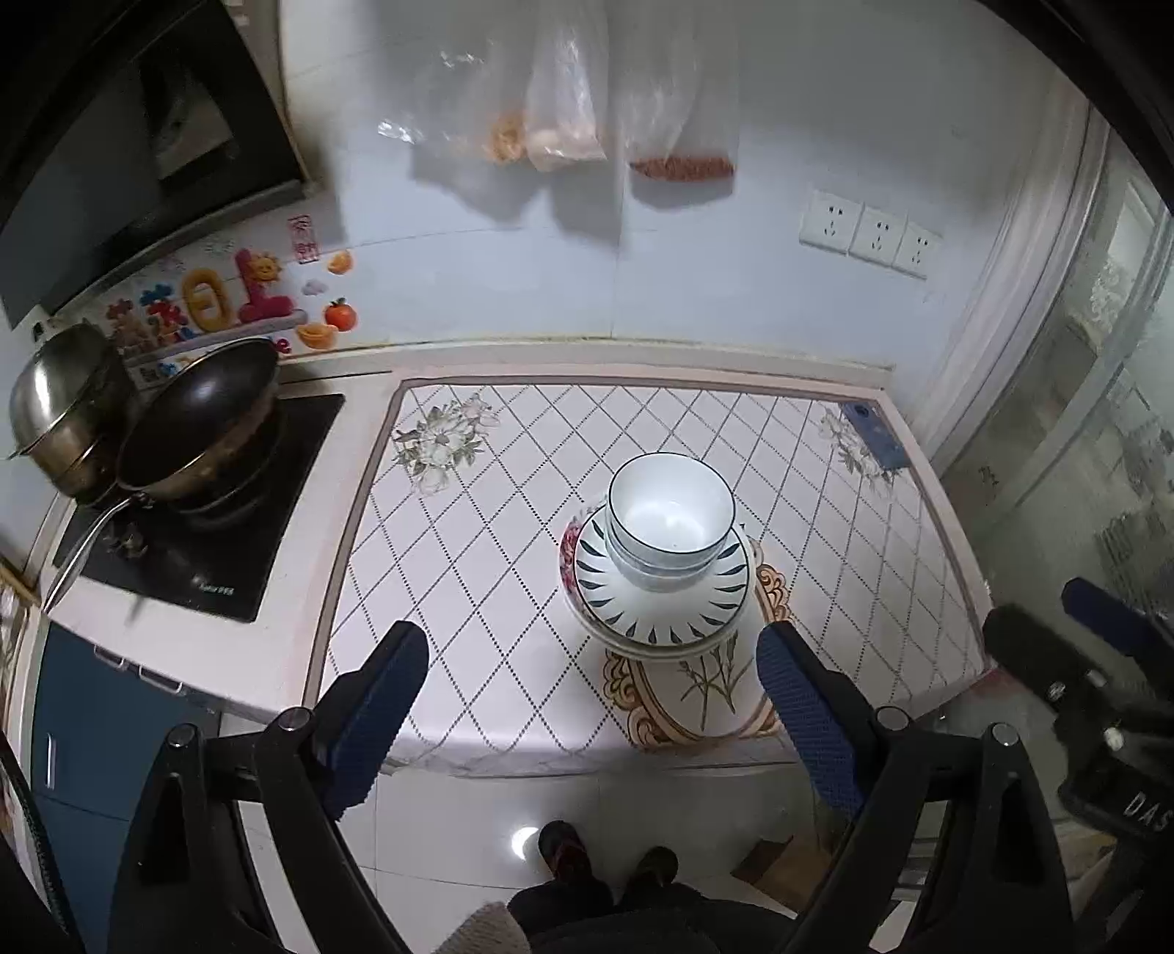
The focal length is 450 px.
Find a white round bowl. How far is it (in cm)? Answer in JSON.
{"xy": [670, 508], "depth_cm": 44.0}
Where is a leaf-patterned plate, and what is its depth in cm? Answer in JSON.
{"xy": [703, 610], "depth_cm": 42.9}
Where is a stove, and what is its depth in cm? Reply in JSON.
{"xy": [213, 568], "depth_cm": 44.5}
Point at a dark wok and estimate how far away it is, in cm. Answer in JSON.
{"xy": [205, 415], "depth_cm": 53.2}
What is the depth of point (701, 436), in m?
0.62
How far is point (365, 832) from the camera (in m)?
0.82
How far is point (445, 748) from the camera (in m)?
0.39
